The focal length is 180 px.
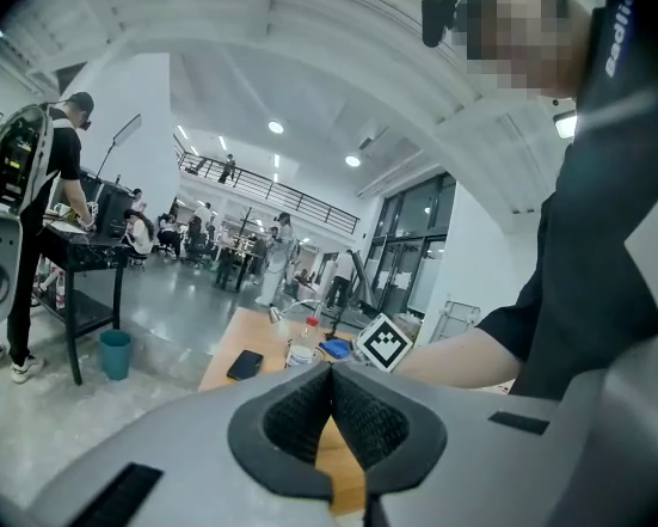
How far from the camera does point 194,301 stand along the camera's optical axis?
2014 mm

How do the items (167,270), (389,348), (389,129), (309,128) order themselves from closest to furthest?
(389,348), (167,270), (389,129), (309,128)

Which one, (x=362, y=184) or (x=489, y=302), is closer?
(x=489, y=302)

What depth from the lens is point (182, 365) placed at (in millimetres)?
975

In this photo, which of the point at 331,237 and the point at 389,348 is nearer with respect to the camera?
the point at 389,348

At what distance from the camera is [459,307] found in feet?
8.161

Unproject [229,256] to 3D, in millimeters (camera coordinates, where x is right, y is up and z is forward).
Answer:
(-1846, 152, 3126)

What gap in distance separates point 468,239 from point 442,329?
1608mm

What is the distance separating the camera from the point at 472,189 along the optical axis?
5.741 ft

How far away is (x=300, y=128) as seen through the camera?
4276 mm

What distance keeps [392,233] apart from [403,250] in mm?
785

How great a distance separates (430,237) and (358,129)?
3088 millimetres

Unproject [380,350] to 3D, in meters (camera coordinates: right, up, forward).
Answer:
(0.075, -0.126, 0.239)

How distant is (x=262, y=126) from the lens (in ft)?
14.200

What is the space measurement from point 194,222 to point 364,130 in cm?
446.1

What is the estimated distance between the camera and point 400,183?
4.660 m

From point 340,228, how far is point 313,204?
119.1cm

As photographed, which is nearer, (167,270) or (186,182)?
(167,270)

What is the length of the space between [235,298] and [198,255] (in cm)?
205.2

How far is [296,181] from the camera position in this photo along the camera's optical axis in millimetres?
5499

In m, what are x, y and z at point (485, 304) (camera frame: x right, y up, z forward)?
(2.300, -0.562, 2.117)

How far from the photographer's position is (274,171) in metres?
5.350

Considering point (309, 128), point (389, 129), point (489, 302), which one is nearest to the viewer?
point (489, 302)
